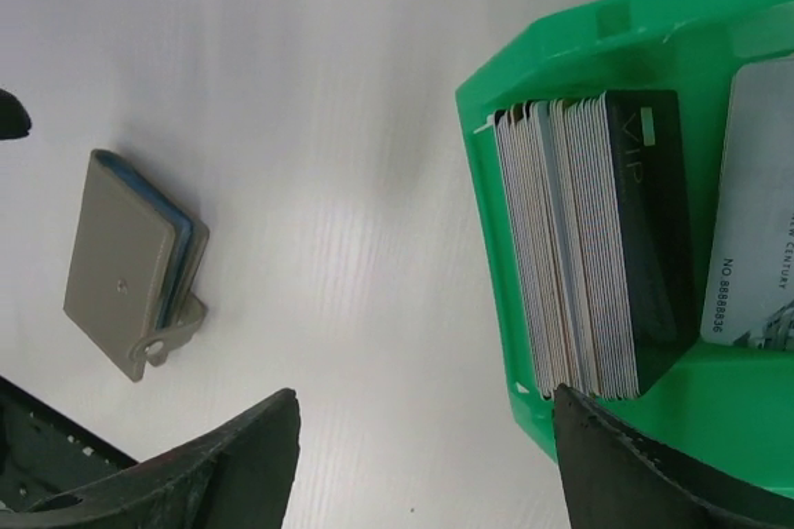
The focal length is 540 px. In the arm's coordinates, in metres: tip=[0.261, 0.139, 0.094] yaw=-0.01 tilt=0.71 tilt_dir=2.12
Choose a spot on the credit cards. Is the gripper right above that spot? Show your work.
Credit cards: pixel (586, 239)
Going straight down, the gripper lands at: (516, 321)
Gap right in the image: about 0.035 m
Gap up in the image: about 0.042 m
Image right, in the arm's axes = (cos(yaw), sin(yaw)) = (cos(-0.01), sin(-0.01)) = (1.000, -0.010)
Image up, in the arm's axes = (-sin(yaw), cos(yaw)) = (0.010, 1.000)
Move = gap right * image right + gap up * image up = 0.035 * (1.000, -0.010) + 0.042 * (0.010, 1.000) = (0.035, 0.042) m
New position = tip + move = (0.261, 0.139) + (0.035, 0.042) = (0.296, 0.181) m
Length of the move = sqrt(0.035^2 + 0.042^2) = 0.055 m
Lined up (within 0.02 m)? 0.055 >= 0.02, so no
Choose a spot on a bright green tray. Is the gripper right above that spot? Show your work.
Bright green tray: pixel (772, 431)
Going straight down, the gripper lands at: (516, 321)
Gap right in the image: about 0.089 m
Gap up in the image: about -0.007 m
Image right, in the arm's axes = (cos(yaw), sin(yaw)) = (cos(-0.01), sin(-0.01)) = (1.000, -0.010)
Image up, in the arm's axes = (-sin(yaw), cos(yaw)) = (0.010, 1.000)
Move = gap right * image right + gap up * image up = 0.089 * (1.000, -0.010) + (-0.007) * (0.010, 1.000) = (0.089, -0.008) m
New position = tip + move = (0.261, 0.139) + (0.089, -0.008) = (0.350, 0.131) m
Length of the move = sqrt(0.089^2 + (-0.008)^2) = 0.089 m
Lined up (within 0.02 m)? 0.089 >= 0.02, so no
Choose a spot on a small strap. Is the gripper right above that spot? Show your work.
Small strap: pixel (177, 329)
Going straight down, the gripper lands at: (516, 321)
Gap right in the image: about -0.181 m
Gap up in the image: about -0.024 m
Image right, in the arm's axes = (cos(yaw), sin(yaw)) = (cos(-0.01), sin(-0.01)) = (1.000, -0.010)
Image up, in the arm's axes = (-sin(yaw), cos(yaw)) = (0.010, 1.000)
Move = gap right * image right + gap up * image up = -0.181 * (1.000, -0.010) + (-0.024) * (0.010, 1.000) = (-0.181, -0.022) m
New position = tip + move = (0.261, 0.139) + (-0.181, -0.022) = (0.080, 0.117) m
Length of the move = sqrt((-0.181)^2 + (-0.022)^2) = 0.182 m
Lined up (within 0.02 m)? 0.182 >= 0.02, so no
